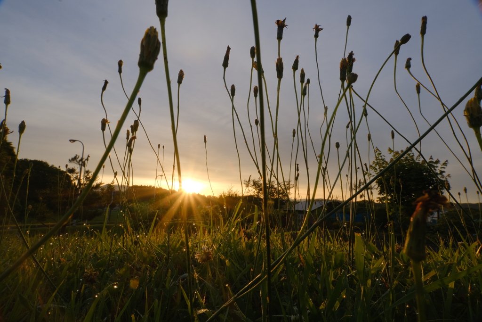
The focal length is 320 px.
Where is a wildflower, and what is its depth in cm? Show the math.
Pixel: (421, 223)
Edge pixels: (409, 258), (433, 190)
Apparent size = √((433 − 409)² + (258 − 190)²) = 72 px
Physical size ≈ 2.4 cm
Distance = focal length × physical size / apparent size = 320 × 2.4 / 72 = 10.7 cm
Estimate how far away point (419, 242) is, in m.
0.104
